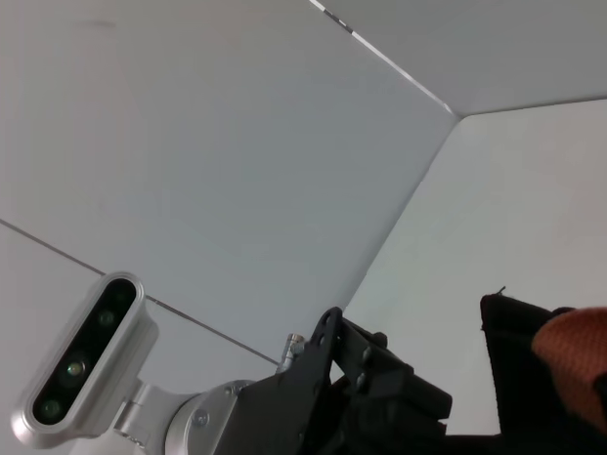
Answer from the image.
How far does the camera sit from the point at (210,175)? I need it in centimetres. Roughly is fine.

It's 71 centimetres away.

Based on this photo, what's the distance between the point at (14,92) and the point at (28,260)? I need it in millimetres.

Just about 180 millimetres.

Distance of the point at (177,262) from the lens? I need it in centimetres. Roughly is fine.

The camera is 71 centimetres from the point at (177,262).

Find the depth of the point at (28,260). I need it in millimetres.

It's 659 millimetres away.

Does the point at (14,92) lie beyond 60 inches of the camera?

Nope

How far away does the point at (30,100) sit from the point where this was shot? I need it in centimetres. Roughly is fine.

64 centimetres or so.

